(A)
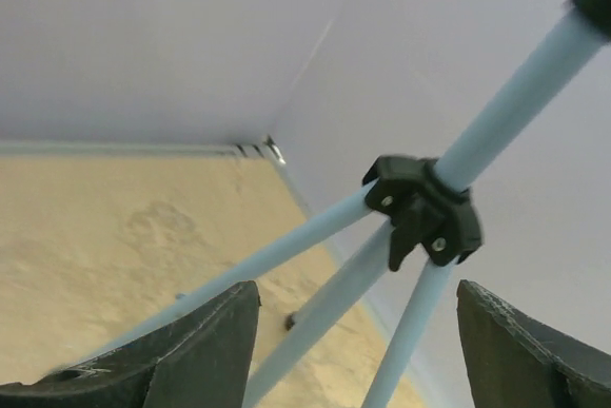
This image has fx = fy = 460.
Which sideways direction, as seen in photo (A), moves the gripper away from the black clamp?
Left.
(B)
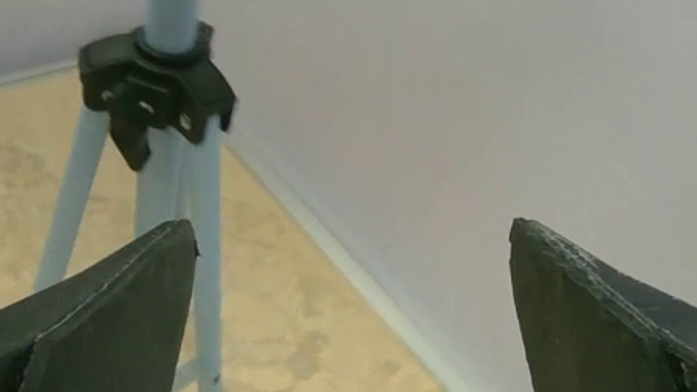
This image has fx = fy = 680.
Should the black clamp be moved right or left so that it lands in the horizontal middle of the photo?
Right.
